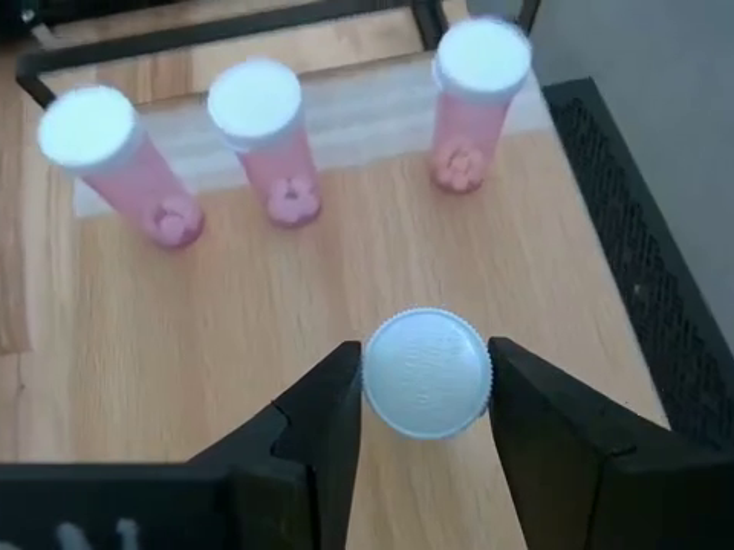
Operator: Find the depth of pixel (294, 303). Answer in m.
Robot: Approximately 0.179m.
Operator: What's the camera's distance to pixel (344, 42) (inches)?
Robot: Approximately 16.2in.
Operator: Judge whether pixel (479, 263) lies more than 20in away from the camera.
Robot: No.
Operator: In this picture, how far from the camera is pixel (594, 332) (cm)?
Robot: Approximately 17.0cm.
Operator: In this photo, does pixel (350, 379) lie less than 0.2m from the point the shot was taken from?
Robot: Yes.
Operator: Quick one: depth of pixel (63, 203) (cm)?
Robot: Approximately 36.9cm.
